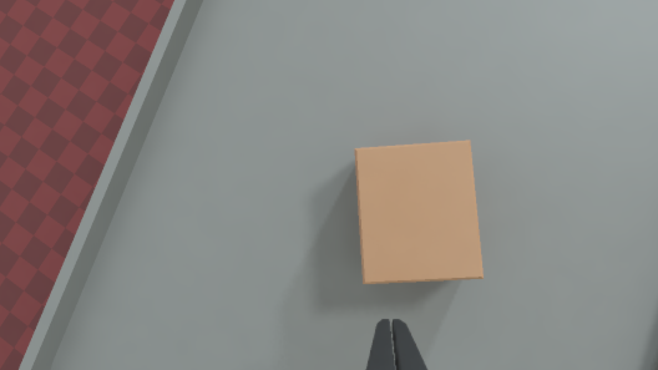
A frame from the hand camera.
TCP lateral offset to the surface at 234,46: Left by 0.058 metres
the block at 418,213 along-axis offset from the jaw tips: 0.041 metres
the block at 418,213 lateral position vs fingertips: Right by 0.012 metres
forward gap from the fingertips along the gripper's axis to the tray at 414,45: 0.098 metres
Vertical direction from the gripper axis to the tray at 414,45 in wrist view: Up
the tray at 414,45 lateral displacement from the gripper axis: Right by 0.016 metres
